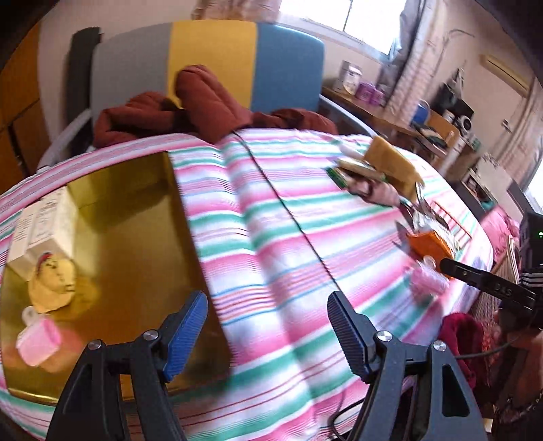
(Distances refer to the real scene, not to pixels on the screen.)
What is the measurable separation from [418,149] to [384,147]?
1.759 m

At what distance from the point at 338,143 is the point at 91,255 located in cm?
55.8

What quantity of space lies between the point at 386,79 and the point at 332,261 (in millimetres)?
1751

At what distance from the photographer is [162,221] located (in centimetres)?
24.0

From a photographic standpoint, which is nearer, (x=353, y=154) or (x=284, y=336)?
(x=284, y=336)

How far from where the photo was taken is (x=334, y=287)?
0.731 ft

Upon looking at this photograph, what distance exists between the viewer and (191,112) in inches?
13.86

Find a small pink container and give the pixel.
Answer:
(38, 342)

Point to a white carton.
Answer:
(44, 228)

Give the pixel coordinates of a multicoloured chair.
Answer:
(210, 70)

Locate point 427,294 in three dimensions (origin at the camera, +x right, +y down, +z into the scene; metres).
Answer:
(0.243, 0.086, 0.239)

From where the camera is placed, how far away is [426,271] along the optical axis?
23.4 cm

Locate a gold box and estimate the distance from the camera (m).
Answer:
(136, 243), 0.214 m

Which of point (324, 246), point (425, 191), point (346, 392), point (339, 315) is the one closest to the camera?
point (339, 315)

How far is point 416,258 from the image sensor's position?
0.282 m

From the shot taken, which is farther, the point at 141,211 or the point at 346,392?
the point at 141,211

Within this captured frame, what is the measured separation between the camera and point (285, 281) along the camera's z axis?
0.719 ft

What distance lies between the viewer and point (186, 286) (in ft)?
0.644

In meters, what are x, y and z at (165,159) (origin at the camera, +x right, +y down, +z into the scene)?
(-0.142, -0.108, 0.252)

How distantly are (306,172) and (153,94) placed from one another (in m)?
0.455

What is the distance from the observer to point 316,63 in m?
0.762

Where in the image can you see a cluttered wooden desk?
[391,114]
